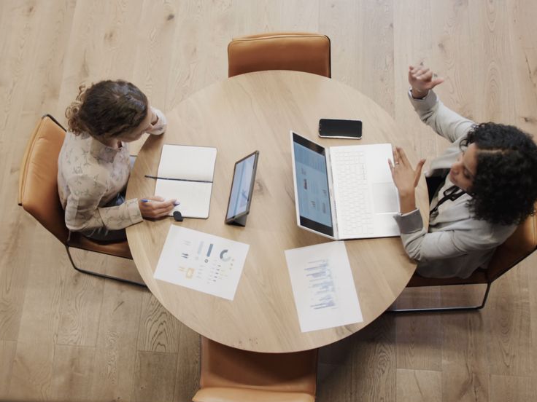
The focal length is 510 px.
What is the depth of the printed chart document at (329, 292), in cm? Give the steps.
Opposite edges: (315, 244), (332, 328)
True size across the view ≈ 28.4 cm
Size in the image = sqrt((332 - 315)^2 + (328 - 244)^2) = 86 px
Distance = focal length * true size / size in the image = 510 * 28.4 / 86 = 168.4 cm
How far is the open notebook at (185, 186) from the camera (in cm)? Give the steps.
Opposite edges: (193, 145), (184, 217)
True size across the view ≈ 26.9 cm
Size in the image = sqrt((193 - 184)^2 + (217 - 145)^2) = 73 px
Distance = focal length * true size / size in the image = 510 * 26.9 / 73 = 187.9 cm
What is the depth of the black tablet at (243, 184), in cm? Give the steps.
Opposite edges: (254, 151), (241, 226)
True size across the view ≈ 26.6 cm
Size in the image = sqrt((254 - 241)^2 + (226 - 151)^2) = 76 px
Distance = focal length * true size / size in the image = 510 * 26.6 / 76 = 178.5 cm
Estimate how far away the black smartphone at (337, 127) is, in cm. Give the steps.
Opposite edges: (317, 128), (362, 129)
True size across the view ≈ 16.6 cm
Size in the image = sqrt((362 - 317)^2 + (129 - 128)^2) = 45 px
Distance = focal length * true size / size in the image = 510 * 16.6 / 45 = 188.1 cm
